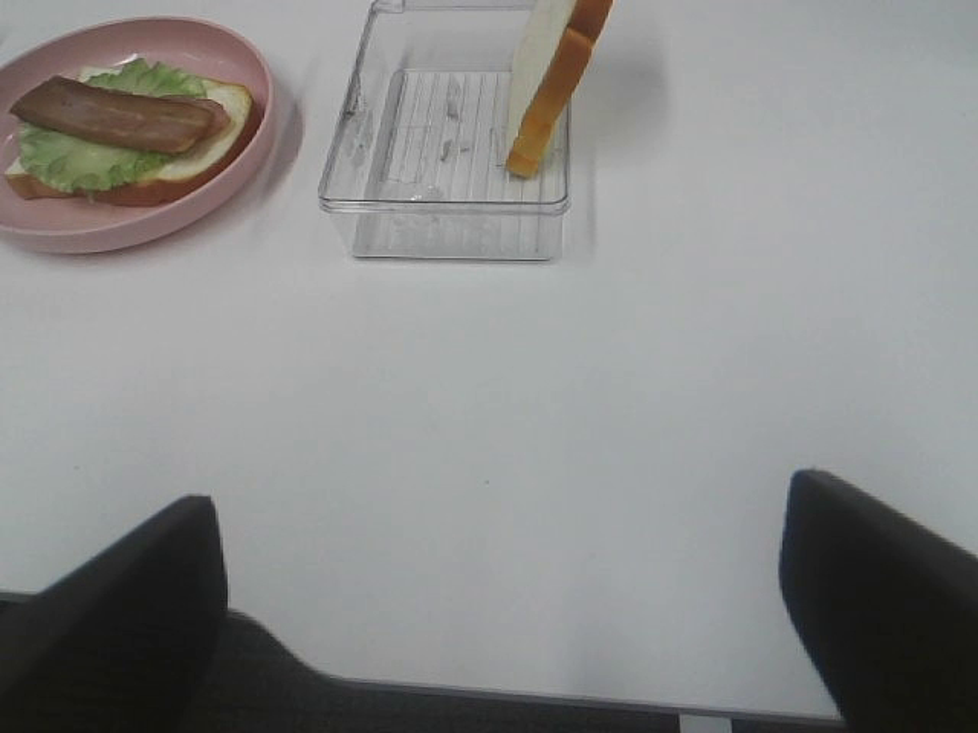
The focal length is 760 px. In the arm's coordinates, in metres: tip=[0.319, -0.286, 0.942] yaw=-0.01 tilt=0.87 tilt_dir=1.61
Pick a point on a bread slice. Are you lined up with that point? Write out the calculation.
Bread slice: at (552, 57)
Spot straight below the gripper: (507, 673)
Error right in the image ≈ 0.029 m
Error up in the image ≈ 0.282 m
Image right, in the arm's axes = (cos(yaw), sin(yaw)) = (cos(-0.01), sin(-0.01)) = (1.000, -0.010)
Image up, in the arm's axes = (-sin(yaw), cos(yaw)) = (0.010, 1.000)
Move = error right × image right + error up × image up = 0.029 × (1.000, -0.010) + 0.282 × (0.010, 1.000) = (0.032, 0.282) m
Goal = tip + move = (0.319, -0.286) + (0.032, 0.282) = (0.351, -0.004) m
Length of the move = √(0.032² + 0.282²) = 0.284 m
Lined up (within 0.02 m)? 0.284 ≥ 0.02, so no
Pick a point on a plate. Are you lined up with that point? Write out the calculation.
Plate: at (49, 225)
Spot straight below the gripper: (507, 673)
Error right in the image ≈ -0.261 m
Error up in the image ≈ 0.246 m
Image right, in the arm's axes = (cos(yaw), sin(yaw)) = (cos(-0.01), sin(-0.01)) = (1.000, -0.010)
Image up, in the arm's axes = (-sin(yaw), cos(yaw)) = (0.010, 1.000)
Move = error right × image right + error up × image up = -0.261 × (1.000, -0.010) + 0.246 × (0.010, 1.000) = (-0.259, 0.249) m
Goal = tip + move = (0.319, -0.286) + (-0.259, 0.249) = (0.060, -0.037) m
Length of the move = √((-0.259)² + 0.249²) = 0.359 m
Lined up (within 0.02 m)? 0.359 ≥ 0.02, so no
